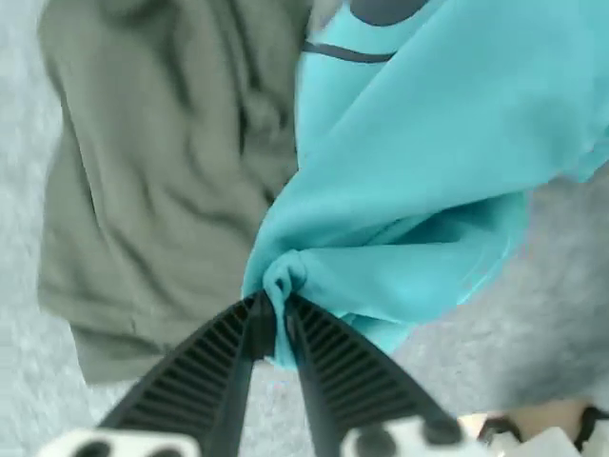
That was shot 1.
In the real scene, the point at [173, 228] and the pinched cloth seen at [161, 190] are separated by 2.2 centimetres, point to point.
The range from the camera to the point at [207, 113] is 21.4 centimetres.
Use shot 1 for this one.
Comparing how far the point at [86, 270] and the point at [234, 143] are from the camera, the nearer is the point at [234, 143].
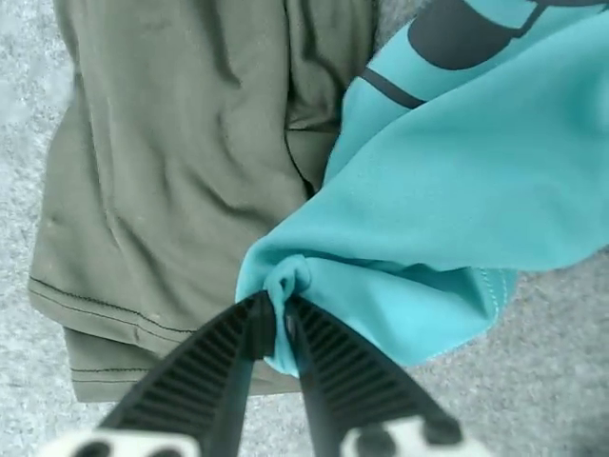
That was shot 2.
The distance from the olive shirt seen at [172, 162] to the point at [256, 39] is 6.5 centimetres.
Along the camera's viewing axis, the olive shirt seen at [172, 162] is 19.4 centimetres out.
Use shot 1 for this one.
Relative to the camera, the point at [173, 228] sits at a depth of 23.9 centimetres.
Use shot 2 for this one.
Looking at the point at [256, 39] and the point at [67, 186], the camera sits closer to the point at [256, 39].
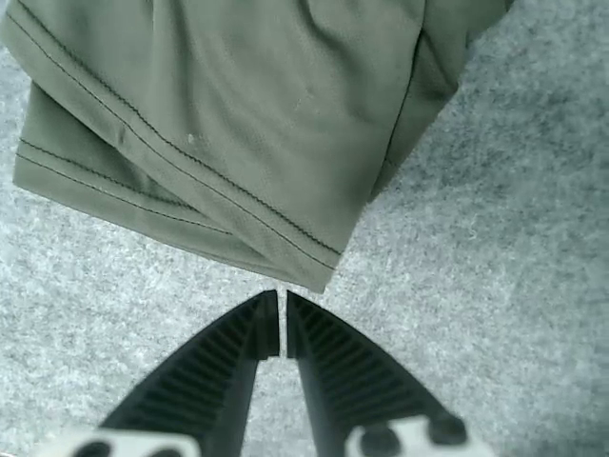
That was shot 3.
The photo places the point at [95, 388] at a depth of 21.4 centimetres.
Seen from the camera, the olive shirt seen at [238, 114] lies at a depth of 16.9 centimetres.
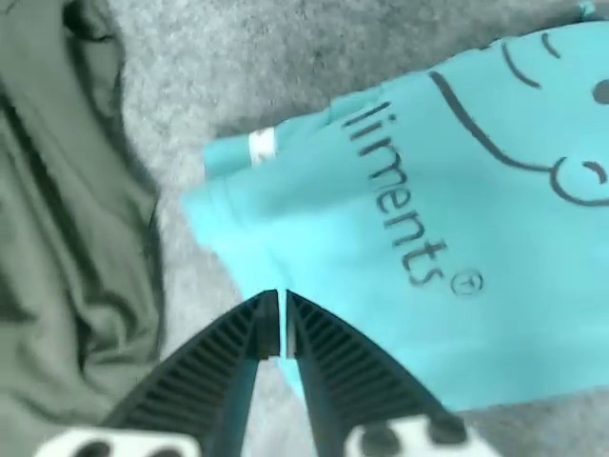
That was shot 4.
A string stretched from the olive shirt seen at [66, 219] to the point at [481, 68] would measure 17.0 centimetres.
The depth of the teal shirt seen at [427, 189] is 15.9 centimetres.
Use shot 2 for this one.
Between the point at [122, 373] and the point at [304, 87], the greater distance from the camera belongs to the point at [122, 373].
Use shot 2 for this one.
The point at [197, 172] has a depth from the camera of 19.5 centimetres.
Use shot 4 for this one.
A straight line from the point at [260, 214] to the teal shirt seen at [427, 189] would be 6.3 centimetres long.
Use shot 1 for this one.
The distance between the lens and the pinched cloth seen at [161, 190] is 23.3 centimetres.
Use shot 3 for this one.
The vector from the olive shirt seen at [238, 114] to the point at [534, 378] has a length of 16.7 centimetres.
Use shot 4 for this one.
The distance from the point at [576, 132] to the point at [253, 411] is 18.5 centimetres.
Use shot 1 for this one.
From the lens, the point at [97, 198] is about 23.9 centimetres away.
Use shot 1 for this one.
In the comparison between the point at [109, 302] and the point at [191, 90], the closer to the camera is the point at [191, 90].
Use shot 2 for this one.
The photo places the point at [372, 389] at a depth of 8.9 centimetres.
